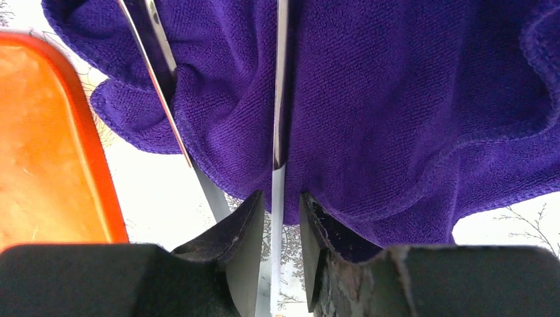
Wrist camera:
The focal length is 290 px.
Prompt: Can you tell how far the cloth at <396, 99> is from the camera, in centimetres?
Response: About 11.1 centimetres.

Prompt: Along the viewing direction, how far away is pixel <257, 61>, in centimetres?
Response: About 11.7 centimetres.

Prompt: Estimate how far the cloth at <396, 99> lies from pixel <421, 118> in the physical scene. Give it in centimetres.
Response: About 1.3 centimetres.

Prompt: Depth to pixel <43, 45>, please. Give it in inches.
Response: About 5.6 inches.

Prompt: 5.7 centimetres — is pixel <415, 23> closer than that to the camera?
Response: Nope.

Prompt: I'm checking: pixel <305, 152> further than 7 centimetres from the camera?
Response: Yep.

